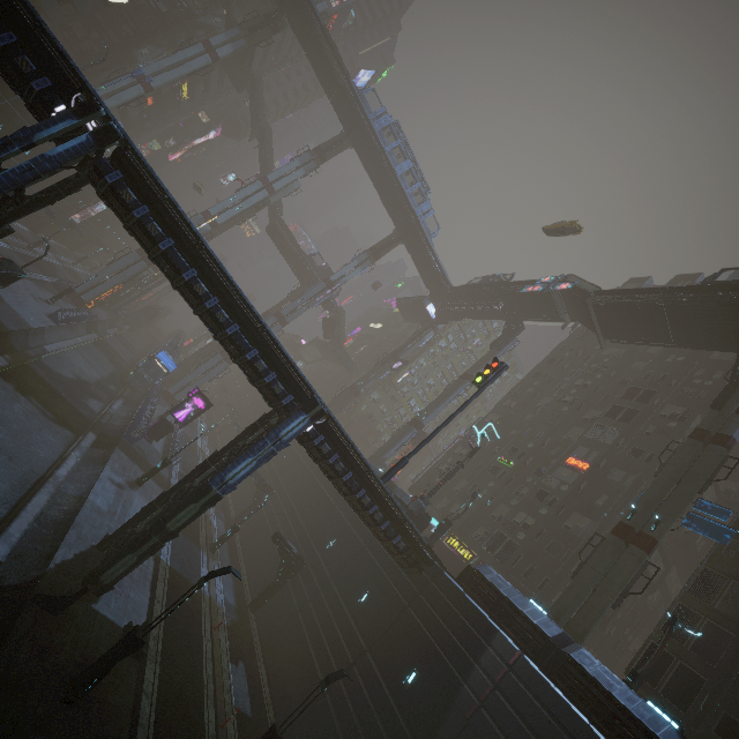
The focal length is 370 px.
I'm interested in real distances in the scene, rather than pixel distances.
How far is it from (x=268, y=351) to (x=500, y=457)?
31.6 metres

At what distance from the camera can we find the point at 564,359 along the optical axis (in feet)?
157

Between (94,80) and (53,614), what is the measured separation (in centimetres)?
6557

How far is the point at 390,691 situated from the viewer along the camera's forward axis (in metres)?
18.5

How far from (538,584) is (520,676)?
15.6m

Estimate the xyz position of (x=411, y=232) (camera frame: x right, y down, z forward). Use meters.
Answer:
(6.23, -20.23, 54.62)

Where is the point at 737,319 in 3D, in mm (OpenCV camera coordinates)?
(25614, -3498, 25734)

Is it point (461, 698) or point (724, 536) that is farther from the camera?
point (724, 536)

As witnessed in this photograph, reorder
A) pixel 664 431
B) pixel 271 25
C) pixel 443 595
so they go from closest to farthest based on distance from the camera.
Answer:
pixel 443 595 < pixel 664 431 < pixel 271 25

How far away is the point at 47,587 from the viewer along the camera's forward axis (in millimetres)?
13523

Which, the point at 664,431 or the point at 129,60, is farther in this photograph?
the point at 129,60

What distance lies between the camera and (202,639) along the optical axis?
765 inches

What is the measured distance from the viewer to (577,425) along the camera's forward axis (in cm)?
4006

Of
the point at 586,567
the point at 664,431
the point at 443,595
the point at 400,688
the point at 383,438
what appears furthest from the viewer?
the point at 383,438

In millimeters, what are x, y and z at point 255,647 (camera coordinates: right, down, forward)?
(-7301, 17826, 23719)

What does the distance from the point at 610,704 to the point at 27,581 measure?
73.6ft

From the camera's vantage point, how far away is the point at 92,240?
67.1 meters

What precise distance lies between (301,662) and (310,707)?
240cm

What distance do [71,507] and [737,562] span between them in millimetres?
38002

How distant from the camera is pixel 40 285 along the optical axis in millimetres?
37250

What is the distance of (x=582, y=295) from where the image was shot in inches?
1410

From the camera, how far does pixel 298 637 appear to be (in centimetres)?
2327

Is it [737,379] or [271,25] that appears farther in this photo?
[271,25]
